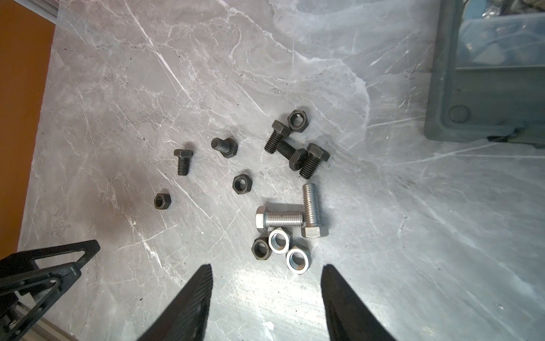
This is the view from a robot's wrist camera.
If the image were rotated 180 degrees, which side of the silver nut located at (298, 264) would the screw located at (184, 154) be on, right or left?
right
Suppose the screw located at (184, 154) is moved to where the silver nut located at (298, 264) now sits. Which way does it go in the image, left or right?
right
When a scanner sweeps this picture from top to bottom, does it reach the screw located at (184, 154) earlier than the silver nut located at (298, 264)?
yes
